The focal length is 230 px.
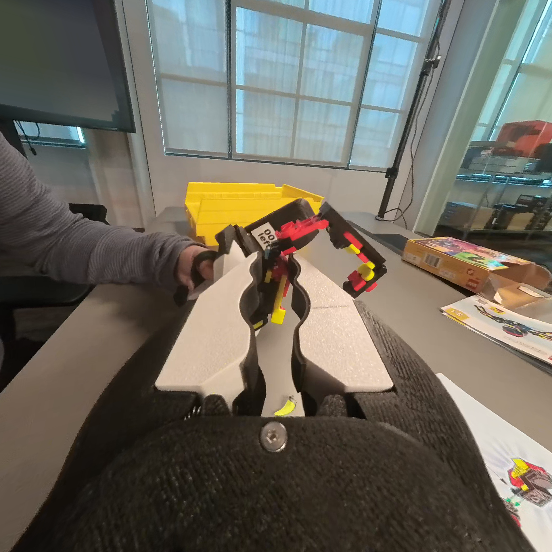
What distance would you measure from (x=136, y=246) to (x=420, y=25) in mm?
3963

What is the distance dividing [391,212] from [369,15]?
219.4 cm

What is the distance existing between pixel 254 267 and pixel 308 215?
0.167 meters

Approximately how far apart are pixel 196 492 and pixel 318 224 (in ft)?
0.352

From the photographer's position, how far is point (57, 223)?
11.62 inches

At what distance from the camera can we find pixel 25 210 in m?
0.264

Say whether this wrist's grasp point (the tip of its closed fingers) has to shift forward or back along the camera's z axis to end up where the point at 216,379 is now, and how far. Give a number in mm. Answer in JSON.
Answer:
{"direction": "back", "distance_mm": 87}

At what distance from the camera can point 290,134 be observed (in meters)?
2.767

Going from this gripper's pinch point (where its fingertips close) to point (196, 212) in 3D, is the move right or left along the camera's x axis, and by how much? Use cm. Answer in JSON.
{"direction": "left", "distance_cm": 19.8}

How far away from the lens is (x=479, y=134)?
3.260 meters

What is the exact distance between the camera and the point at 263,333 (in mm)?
273

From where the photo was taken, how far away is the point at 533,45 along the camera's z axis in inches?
113.29

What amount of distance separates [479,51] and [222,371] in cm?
382.9

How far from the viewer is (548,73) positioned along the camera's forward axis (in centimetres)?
306.8

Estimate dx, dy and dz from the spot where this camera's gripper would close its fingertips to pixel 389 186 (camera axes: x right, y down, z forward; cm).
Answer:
(43.0, -32.5, 72.0)

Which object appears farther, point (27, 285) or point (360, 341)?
point (27, 285)

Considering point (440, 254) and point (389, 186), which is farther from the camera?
point (389, 186)

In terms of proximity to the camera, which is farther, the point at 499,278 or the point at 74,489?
the point at 499,278

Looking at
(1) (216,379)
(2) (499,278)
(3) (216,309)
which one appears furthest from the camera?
(2) (499,278)

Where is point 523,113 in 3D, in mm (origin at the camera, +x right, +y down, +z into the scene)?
(3470, -2272, 3248)

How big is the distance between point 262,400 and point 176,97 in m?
3.112

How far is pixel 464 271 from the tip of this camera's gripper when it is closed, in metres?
0.409

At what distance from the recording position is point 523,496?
0.143m

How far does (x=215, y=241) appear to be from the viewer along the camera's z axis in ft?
1.607

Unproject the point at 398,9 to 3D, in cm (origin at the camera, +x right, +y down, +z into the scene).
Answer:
(129.2, -282.7, 245.2)

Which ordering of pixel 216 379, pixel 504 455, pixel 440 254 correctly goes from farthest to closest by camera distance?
pixel 440 254 > pixel 504 455 > pixel 216 379

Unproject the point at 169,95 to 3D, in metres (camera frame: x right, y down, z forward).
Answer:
(-1.090, -1.852, 2.377)
